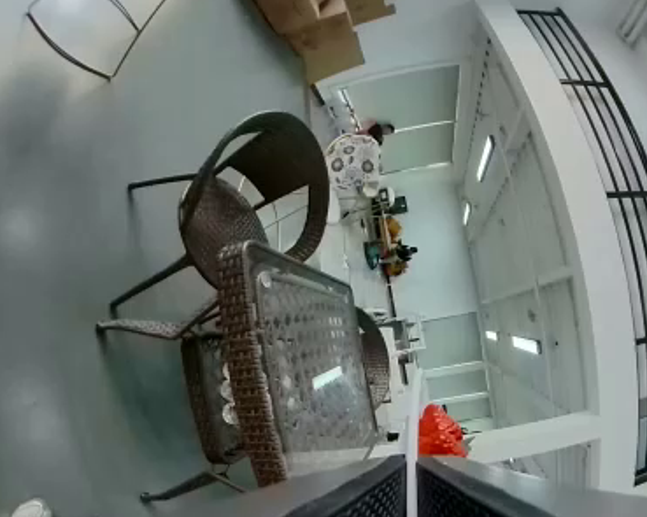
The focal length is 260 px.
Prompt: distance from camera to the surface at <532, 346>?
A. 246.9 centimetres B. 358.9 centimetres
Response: A. 246.9 centimetres

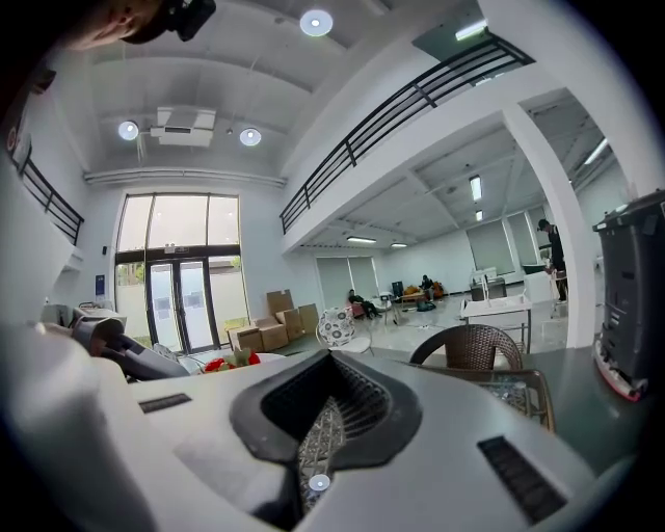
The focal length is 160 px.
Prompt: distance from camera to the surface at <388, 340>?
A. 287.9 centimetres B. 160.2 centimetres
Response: A. 287.9 centimetres

